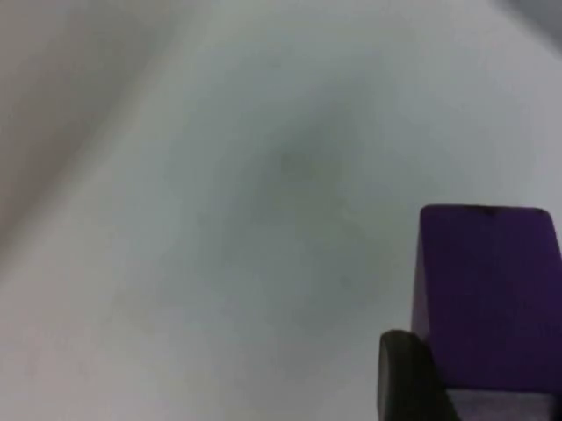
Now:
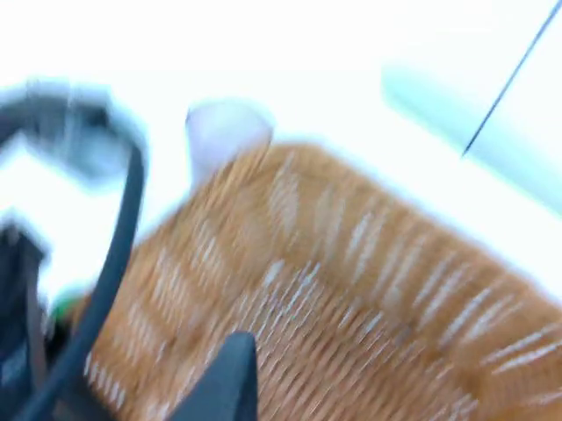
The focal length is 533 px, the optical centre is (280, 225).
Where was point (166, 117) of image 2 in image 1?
out of view
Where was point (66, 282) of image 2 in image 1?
out of view
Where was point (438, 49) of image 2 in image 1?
out of view
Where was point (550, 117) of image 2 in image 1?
out of view
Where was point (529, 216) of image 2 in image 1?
out of view
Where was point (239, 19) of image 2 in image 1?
out of view
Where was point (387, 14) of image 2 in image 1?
out of view
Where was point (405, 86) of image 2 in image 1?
out of view
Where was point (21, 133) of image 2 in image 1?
moved
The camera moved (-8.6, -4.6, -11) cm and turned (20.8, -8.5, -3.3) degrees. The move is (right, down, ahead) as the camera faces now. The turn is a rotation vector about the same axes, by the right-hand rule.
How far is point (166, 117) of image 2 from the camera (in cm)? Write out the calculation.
Match in image 1: out of view, so can't triangulate
Depth by eye ≈ 55.0 cm
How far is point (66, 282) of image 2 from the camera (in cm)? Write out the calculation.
Match in image 1: out of view, so can't triangulate
Depth by eye ≈ 44.8 cm
